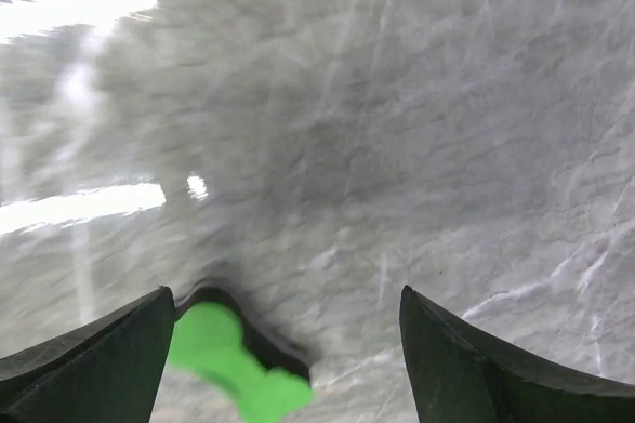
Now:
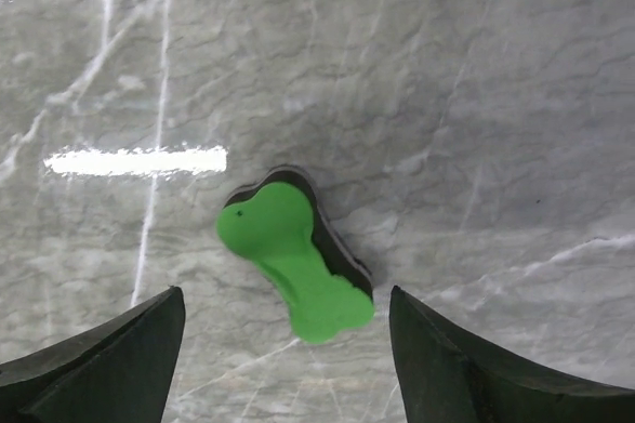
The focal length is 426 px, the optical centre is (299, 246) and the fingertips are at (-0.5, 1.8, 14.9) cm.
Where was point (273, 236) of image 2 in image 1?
[207, 346]
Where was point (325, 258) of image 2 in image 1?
[258, 357]
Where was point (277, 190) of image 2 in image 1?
[203, 310]
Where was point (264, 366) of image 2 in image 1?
out of view
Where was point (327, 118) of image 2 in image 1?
[237, 236]
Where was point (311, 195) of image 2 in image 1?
[234, 305]
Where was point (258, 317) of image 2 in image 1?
[210, 406]
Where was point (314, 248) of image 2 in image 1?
[246, 352]
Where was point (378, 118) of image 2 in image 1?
[283, 229]
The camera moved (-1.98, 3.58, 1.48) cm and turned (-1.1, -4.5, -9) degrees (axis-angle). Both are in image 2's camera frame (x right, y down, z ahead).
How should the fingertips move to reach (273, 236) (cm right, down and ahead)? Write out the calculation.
Same point in image 1: (207, 346)
Lens distortion: small
With the camera's turn undone = (207, 346) rotated by (1.1, 4.5, 9) degrees = (228, 323)
Shift in y = 323 - 236 = 87 px
Pixels from centre = 323 - 246 = 77 px
Depth = (focal length · move down - pixels from centre · move ahead) / shift = (426 · 3.58 - 77 · 1.48) / 87 = (1525.08 - 113.96) / 87 = 1411.12 / 87 = 16.2 cm
Right of the camera = (x - centre x) · depth / focal length = (273 - 299) · 16.2 / 426 = -1.0 cm
Down from the camera = (y - centre y) · depth / focal length = (236 - 246) · 16.2 / 426 = -0.4 cm
From the fingertips = (right, down, depth) - fingertips = (-1.0, -0.4, 16.2) - (-0.5, 1.8, 14.9) = (-0.5, -2.2, 1.3) cm
Would closing now pinch that exact spot? no
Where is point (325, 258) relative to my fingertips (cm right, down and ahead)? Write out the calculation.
Same point in image 1: (258, 357)
Lens distortion: small
With the camera's turn undone = (258, 357) rotated by (1.1, 4.5, 9) degrees = (276, 343)
Shift in y = 343 - 258 = 85 px
Pixels from centre = 343 - 246 = 97 px
Depth = (focal length · move down - pixels from centre · move ahead) / shift = (426 · 3.58 - 97 · 1.48) / 85 = (1525.08 - 143.56) / 85 = 1381.52 / 85 = 16.3 cm
Right of the camera = (x - centre x) · depth / focal length = (325 - 299) · 16.3 / 426 = 1.0 cm
Down from the camera = (y - centre y) · depth / focal length = (258 - 246) · 16.3 / 426 = 0.5 cm
From the fingertips = (right, down, depth) - fingertips = (1.0, 0.5, 16.3) - (-0.5, 1.8, 14.9) = (1.5, -1.3, 1.4) cm
Would closing now pinch that exact spot? no
